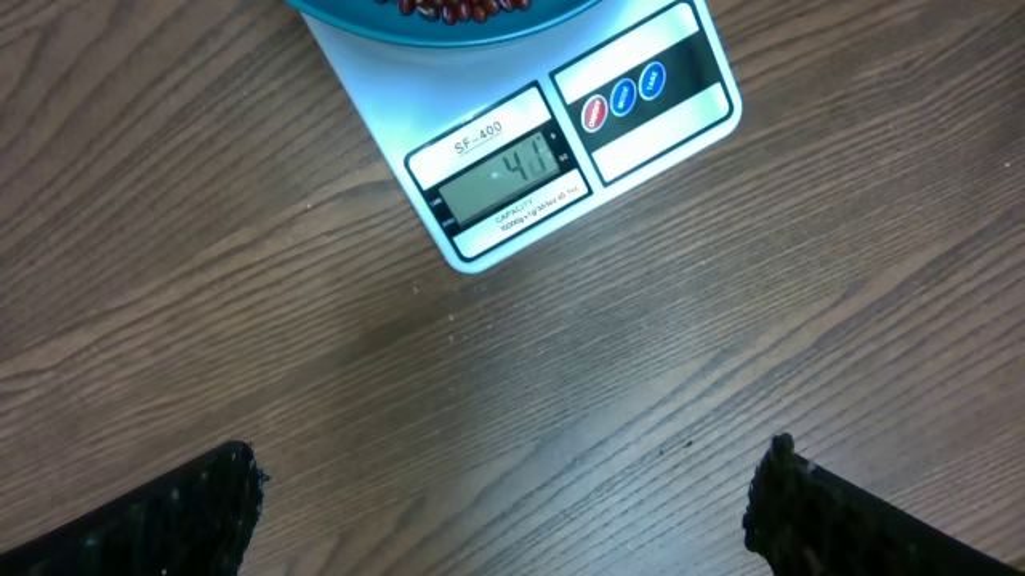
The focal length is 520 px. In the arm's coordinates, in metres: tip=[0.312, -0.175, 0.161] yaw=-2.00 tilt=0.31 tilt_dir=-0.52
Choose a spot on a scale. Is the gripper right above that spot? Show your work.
Scale: at (524, 127)
Spot straight below the gripper: (502, 307)
Error right in the image ≈ 0.009 m
Error up in the image ≈ 0.084 m
Image right, in the arm's axes = (cos(yaw), sin(yaw)) = (cos(-2.00), sin(-2.00)) = (-0.416, -0.909)
Image up, in the arm's axes = (-sin(yaw), cos(yaw)) = (0.909, -0.416)
Move = error right × image right + error up × image up = 0.009 × (-0.416, -0.909) + 0.084 × (0.909, -0.416) = (0.073, -0.043) m
New position = tip + move = (0.312, -0.175) + (0.073, -0.043) = (0.385, -0.218) m
Length of the move = √(0.073² + (-0.043)²) = 0.085 m
Lined up (within 0.02 m)? 0.085 ≥ 0.02, so no
